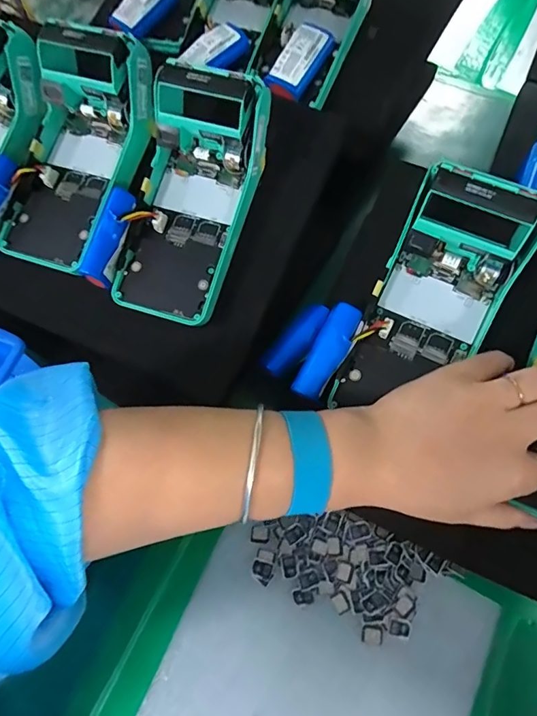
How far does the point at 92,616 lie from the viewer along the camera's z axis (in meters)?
0.319

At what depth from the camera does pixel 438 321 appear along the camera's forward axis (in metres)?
0.289

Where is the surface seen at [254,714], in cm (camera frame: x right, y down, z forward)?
(-0.9, 23.3, 28.4)

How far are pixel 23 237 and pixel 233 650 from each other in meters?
0.344

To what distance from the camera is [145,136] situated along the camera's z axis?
1.121 feet

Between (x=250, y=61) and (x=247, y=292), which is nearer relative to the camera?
(x=247, y=292)

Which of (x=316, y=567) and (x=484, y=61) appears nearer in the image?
(x=316, y=567)

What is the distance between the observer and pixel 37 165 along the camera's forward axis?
330 millimetres

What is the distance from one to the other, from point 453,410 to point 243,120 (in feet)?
0.754

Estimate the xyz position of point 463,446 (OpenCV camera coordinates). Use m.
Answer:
(0.109, 0.049, 0.239)

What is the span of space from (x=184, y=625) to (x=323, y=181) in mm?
343

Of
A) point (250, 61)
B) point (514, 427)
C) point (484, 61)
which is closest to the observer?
point (514, 427)

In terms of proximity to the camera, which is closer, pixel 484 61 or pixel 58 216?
pixel 58 216

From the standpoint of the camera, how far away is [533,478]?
0.233 metres

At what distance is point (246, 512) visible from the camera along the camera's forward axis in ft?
0.741

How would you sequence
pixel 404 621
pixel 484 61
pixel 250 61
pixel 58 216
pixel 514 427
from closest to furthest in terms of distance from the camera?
pixel 514 427 → pixel 404 621 → pixel 58 216 → pixel 250 61 → pixel 484 61

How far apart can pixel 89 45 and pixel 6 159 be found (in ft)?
0.361

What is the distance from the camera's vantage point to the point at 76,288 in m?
0.352

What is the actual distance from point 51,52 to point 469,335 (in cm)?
36.5

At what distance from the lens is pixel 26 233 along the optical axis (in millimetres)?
342

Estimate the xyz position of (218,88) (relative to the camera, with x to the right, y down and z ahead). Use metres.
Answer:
(-0.033, -0.181, 0.287)

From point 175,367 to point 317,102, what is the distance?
27.5 cm

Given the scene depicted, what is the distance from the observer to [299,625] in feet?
0.989
